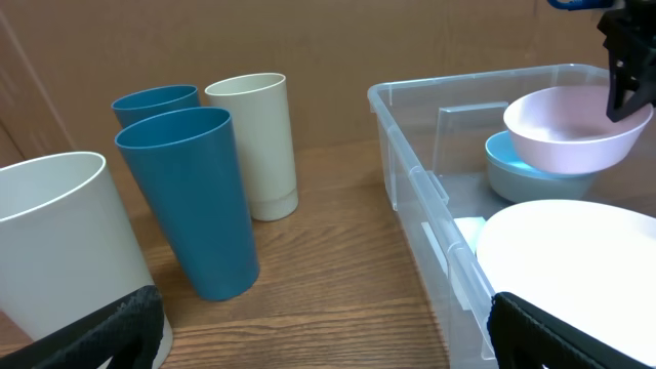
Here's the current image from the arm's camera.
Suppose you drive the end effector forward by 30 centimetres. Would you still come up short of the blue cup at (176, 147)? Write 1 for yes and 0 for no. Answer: 0
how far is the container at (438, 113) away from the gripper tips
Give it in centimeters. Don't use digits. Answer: Thirty-nine centimetres.
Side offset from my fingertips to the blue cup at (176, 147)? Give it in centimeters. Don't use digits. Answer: Left by eleven centimetres.
